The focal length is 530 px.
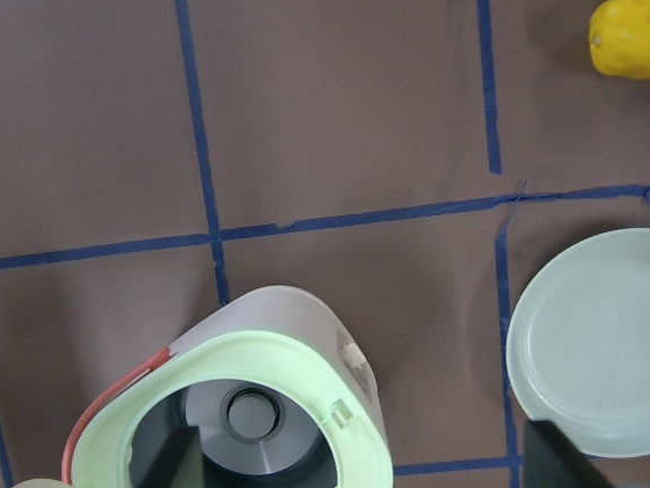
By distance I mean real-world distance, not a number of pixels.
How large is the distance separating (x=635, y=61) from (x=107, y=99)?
0.41 meters

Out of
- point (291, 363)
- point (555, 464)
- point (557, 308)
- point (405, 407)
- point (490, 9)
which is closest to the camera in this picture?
point (555, 464)

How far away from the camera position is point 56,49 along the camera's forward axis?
0.44 metres

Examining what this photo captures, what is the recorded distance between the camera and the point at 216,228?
46.2cm

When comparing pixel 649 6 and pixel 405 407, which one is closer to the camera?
pixel 649 6

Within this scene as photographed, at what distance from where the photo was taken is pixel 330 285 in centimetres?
46.6

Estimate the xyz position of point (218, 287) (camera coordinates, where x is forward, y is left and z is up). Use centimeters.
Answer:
(47.1, 9.5, -3.9)

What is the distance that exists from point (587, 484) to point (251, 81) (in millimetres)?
393

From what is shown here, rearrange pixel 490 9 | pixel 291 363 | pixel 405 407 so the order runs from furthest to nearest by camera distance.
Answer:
pixel 405 407 > pixel 490 9 > pixel 291 363

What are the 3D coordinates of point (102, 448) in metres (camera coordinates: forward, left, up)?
(0.317, 0.134, -0.123)

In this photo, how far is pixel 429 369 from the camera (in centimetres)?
47.5

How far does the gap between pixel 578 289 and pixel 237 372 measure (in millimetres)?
305

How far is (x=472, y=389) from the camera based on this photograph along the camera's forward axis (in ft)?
1.56

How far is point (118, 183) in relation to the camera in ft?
1.50

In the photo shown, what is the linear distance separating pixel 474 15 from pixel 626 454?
393 mm

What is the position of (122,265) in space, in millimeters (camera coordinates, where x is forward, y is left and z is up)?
(472, 181, -19)

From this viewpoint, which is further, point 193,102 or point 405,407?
point 405,407

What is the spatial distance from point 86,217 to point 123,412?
21.6cm

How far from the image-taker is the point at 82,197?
46.2cm

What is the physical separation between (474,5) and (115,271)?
1.246ft

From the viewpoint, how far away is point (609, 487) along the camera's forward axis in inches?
4.45

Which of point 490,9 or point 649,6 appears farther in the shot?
point 490,9

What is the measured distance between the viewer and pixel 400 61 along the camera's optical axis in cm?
43.0
